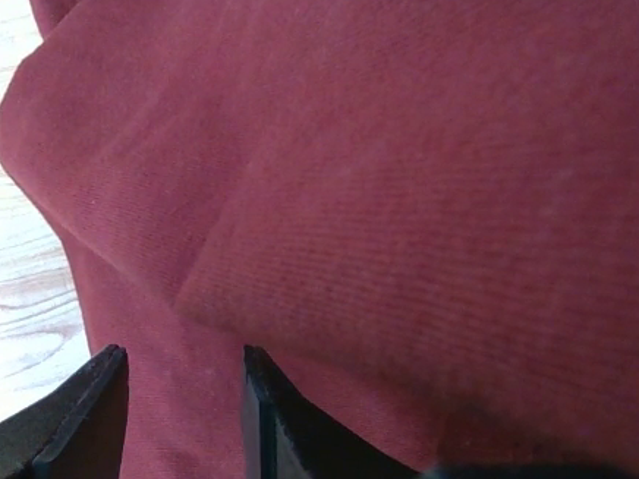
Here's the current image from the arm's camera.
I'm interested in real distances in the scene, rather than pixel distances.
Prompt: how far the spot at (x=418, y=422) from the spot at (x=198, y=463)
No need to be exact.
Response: 3 inches

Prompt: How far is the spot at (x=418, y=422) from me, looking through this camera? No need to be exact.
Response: 5 inches

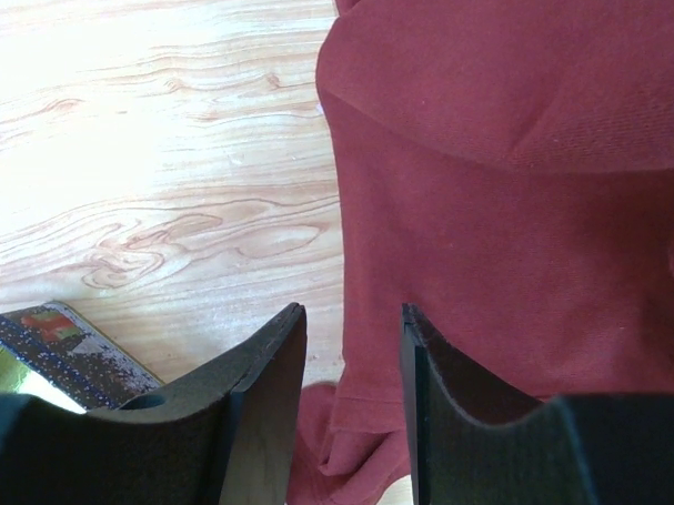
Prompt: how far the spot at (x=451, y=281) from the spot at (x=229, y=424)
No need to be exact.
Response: 5 inches

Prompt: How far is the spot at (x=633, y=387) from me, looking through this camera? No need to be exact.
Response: 6 inches

